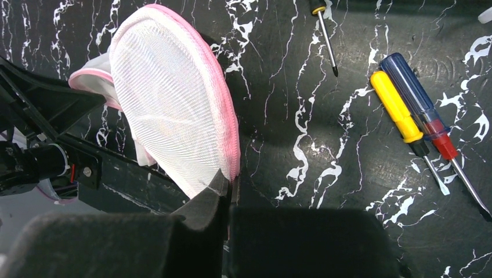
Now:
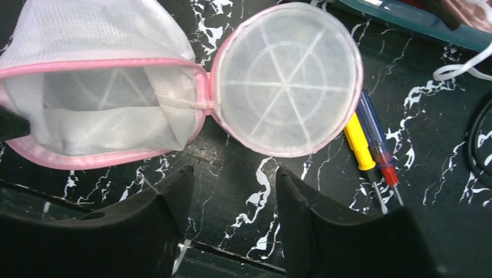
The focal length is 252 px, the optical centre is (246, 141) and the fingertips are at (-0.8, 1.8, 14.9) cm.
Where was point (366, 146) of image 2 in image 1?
[407, 115]
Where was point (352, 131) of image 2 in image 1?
[385, 99]
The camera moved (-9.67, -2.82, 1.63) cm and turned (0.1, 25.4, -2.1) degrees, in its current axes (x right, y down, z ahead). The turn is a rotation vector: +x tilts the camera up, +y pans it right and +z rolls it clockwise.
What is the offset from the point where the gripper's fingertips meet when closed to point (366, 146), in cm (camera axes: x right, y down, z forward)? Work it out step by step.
Match in image 1: (407, 115)
Lens distortion: small
With the camera's turn undone = (407, 115) rotated by (-0.1, -25.4, 2.1) degrees = (278, 122)
Shift in x = 278 - 366 = -88 px
Pixels from centre = 278 - 246 = 32 px
Depth = (focal length × move right - pixels from centre × move ahead) / shift = (252 × (-9.67) - 32 × 1.63) / (-88) = (-2436.84 - 52.16) / (-88) = -2489 / (-88) = 28.3 cm
Right of the camera = (x - centre x) × depth / focal length = (366 - 246) × 28.3 / 252 = 13.5 cm
Down from the camera = (y - centre y) × depth / focal length = (146 - 141) × 28.3 / 252 = 0.6 cm
Offset = (right, down, depth) - fingertips = (13.5, 0.6, 28.3) - (-0.8, 1.8, 14.9) = (14.3, -1.2, 13.4) cm
Between the fingers? no
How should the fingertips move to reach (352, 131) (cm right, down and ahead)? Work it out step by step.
Match in image 1: (385, 99)
Lens distortion: small
With the camera's turn undone = (385, 99) rotated by (-0.1, -25.4, 2.1) degrees = (263, 107)
Shift in x = 263 - 352 = -89 px
Pixels from centre = 263 - 246 = 17 px
Depth = (focal length × move right - pixels from centre × move ahead) / shift = (252 × (-9.67) - 17 × 1.63) / (-89) = (-2436.84 - 27.71) / (-89) = -2464.55 / (-89) = 27.7 cm
Right of the camera = (x - centre x) × depth / focal length = (352 - 246) × 27.7 / 252 = 11.7 cm
Down from the camera = (y - centre y) × depth / focal length = (131 - 141) × 27.7 / 252 = -1.1 cm
Offset = (right, down, depth) - fingertips = (11.7, -1.1, 27.7) - (-0.8, 1.8, 14.9) = (12.5, -2.9, 12.8) cm
Between the fingers? no
